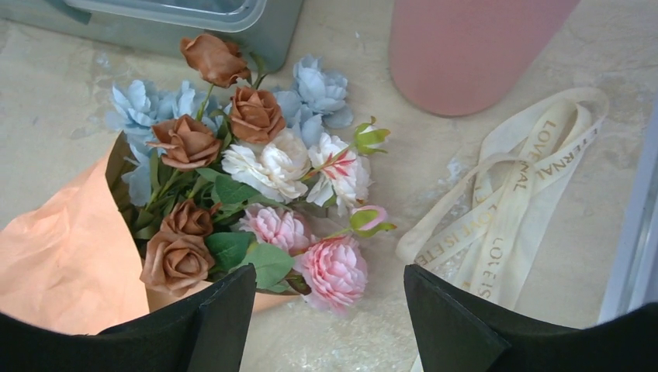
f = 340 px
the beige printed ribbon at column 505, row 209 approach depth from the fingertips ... 132mm
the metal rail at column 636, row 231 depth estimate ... 305mm
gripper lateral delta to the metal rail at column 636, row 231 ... right 281mm
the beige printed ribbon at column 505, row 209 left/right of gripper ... right
